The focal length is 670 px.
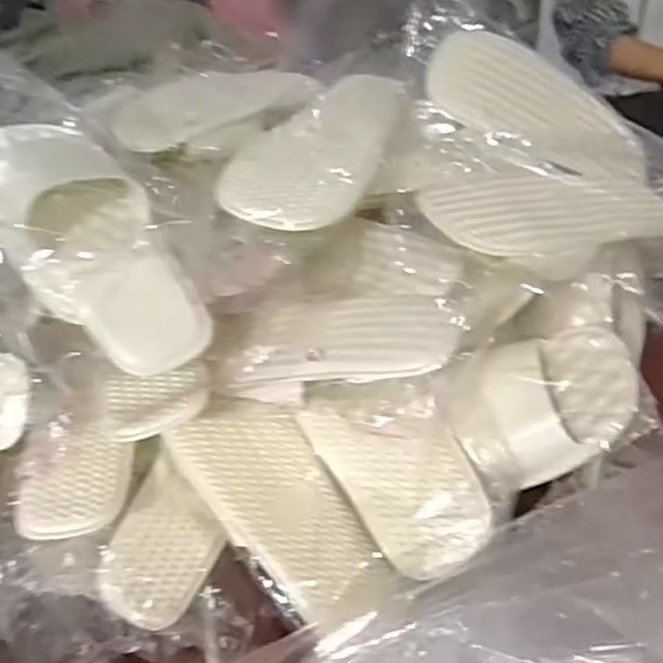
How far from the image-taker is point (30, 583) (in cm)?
46.6

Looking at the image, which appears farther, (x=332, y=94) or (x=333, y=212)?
(x=332, y=94)

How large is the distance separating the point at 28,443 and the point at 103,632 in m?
0.148

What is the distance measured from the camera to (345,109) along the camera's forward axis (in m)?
0.584

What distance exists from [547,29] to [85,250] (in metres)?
1.191

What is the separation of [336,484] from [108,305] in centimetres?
22.7

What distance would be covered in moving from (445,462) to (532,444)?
64 mm

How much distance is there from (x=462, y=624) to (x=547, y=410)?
0.163m

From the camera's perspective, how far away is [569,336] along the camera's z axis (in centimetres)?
53.7

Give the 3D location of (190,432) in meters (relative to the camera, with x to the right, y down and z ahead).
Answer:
(-0.113, 0.081, 0.533)

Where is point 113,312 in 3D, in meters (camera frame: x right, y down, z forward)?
(-0.151, -0.013, 0.459)

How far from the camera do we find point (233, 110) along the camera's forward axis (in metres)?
0.584

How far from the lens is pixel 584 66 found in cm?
128.8

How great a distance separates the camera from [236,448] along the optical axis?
535 millimetres

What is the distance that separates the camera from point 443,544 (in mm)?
478

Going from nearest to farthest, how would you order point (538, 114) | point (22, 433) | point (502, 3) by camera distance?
point (22, 433) → point (538, 114) → point (502, 3)

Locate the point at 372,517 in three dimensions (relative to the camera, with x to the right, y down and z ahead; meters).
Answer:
(0.031, 0.143, 0.514)

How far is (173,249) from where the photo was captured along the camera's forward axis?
1.626 ft

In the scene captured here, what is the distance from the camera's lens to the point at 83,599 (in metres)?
0.461

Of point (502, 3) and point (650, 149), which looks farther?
point (502, 3)

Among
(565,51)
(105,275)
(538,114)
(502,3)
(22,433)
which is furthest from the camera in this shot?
(502,3)

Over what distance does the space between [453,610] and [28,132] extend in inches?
18.46
